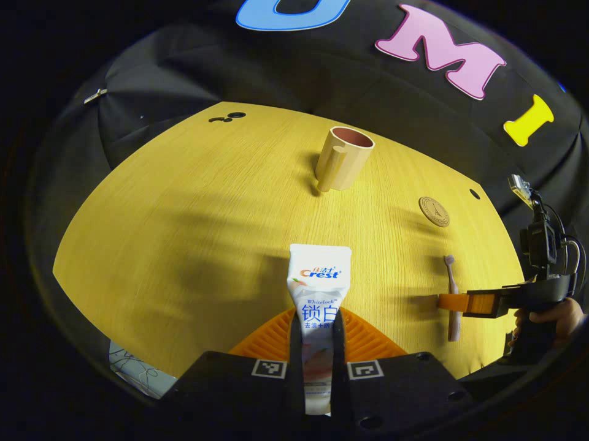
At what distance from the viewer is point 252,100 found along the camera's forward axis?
0.529 metres

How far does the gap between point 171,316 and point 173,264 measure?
0.071m

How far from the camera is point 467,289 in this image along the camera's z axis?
9.57 inches

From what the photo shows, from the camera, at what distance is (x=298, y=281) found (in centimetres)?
13.3

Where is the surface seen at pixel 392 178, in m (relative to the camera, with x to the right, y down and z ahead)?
(0.222, -0.112, 0.401)

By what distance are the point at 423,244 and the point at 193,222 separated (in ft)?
1.211

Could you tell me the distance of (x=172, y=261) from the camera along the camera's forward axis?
0.665 ft

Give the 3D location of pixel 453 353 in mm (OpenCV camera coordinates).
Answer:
(245, 246, 162)

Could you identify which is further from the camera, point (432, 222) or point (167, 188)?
point (432, 222)

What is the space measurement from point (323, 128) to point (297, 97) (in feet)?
0.507

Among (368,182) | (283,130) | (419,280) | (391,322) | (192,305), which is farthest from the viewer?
(283,130)

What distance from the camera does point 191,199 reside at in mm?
266

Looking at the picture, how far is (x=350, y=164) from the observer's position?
284 millimetres

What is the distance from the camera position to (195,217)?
249mm

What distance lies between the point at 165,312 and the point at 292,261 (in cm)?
16.8

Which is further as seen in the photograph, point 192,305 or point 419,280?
point 419,280

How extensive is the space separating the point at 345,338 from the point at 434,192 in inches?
19.07

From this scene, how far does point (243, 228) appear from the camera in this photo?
0.825 feet

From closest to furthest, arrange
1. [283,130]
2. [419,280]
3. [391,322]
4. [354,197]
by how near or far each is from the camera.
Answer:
1. [391,322]
2. [419,280]
3. [354,197]
4. [283,130]

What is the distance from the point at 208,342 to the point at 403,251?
0.306 meters

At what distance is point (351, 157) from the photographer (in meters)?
0.273

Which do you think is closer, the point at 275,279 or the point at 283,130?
the point at 275,279

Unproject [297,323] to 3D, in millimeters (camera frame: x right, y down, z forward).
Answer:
(0, 77, 114)
